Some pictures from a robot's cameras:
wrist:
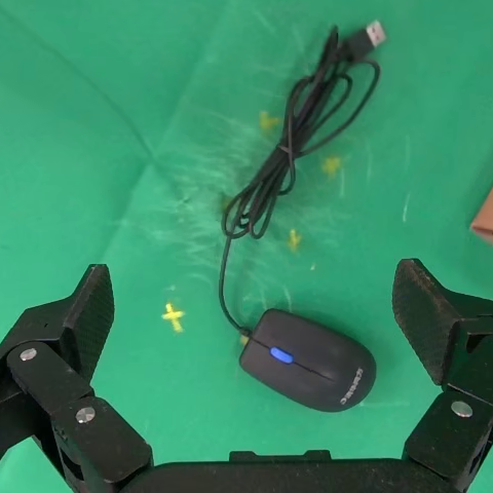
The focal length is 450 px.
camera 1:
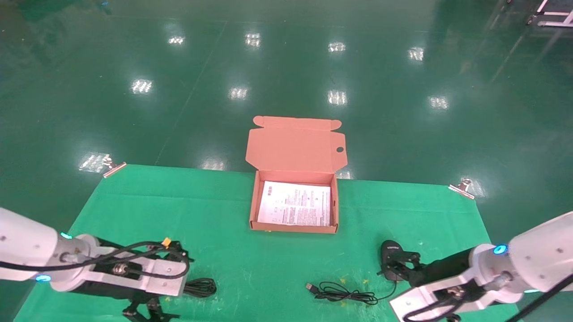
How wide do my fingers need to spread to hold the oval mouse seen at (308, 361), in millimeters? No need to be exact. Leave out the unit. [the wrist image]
57
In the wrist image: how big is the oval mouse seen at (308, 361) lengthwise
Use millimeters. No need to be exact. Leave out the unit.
104
